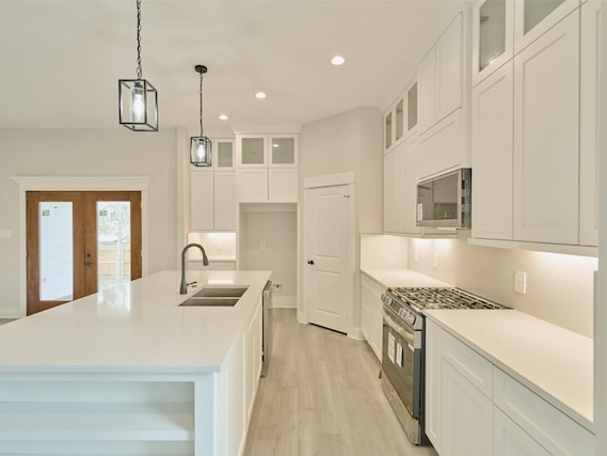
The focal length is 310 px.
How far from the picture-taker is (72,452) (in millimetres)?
1262

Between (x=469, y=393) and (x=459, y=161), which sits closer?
(x=469, y=393)

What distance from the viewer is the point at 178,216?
4.93m

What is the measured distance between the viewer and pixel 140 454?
129 cm

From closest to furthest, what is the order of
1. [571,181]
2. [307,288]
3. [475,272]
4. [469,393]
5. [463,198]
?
[571,181] < [469,393] < [463,198] < [475,272] < [307,288]

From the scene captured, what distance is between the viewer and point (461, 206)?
2083 millimetres

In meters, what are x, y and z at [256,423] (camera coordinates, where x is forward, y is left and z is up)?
(2.31, 0.35, -1.45)

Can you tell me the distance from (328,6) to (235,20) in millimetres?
708

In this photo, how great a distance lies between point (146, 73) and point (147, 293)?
7.48ft

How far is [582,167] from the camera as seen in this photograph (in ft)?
4.02

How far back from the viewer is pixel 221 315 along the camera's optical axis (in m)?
1.77

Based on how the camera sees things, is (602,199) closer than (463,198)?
Yes

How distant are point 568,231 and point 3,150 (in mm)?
6948

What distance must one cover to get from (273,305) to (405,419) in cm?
355

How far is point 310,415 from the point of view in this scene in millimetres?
2420

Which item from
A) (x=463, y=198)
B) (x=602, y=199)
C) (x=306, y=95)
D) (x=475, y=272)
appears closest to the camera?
(x=602, y=199)

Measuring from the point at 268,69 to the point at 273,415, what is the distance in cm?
312

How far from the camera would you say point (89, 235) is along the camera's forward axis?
492cm

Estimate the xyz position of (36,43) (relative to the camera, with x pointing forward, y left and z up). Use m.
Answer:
(2.62, 2.30, 1.59)

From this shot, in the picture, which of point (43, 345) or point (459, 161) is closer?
point (43, 345)

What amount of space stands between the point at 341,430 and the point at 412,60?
10.4 feet

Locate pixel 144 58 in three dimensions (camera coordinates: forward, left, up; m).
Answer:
(2.86, 1.48, 1.58)

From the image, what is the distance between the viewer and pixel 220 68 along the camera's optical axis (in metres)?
3.11
